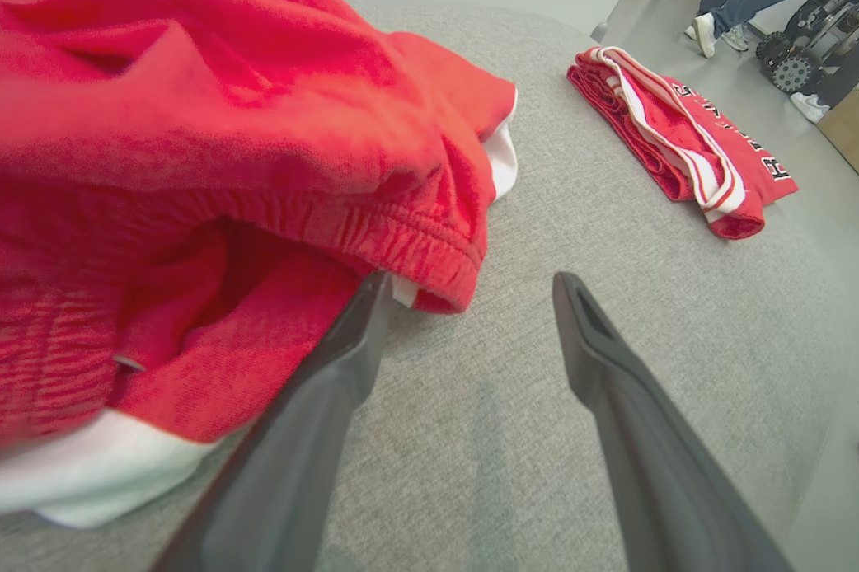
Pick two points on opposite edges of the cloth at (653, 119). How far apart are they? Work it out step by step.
Physical span: about 18.8 cm
Opposite edges: (578, 54), (762, 212)
Span in pixels = sqrt((762 - 578)^2 + (212 - 54)^2) = 243 px
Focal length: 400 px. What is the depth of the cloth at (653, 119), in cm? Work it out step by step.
Depth = focal length * physical span / span in pixels = 400 * 18.8 / 243 = 30.9 cm
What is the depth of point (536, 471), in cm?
14.3
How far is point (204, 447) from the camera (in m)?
0.092
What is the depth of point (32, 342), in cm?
6.5
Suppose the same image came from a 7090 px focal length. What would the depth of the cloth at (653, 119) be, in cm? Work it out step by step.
Depth = focal length * physical span / span in pixels = 7090 * 18.8 / 243 = 548.5 cm
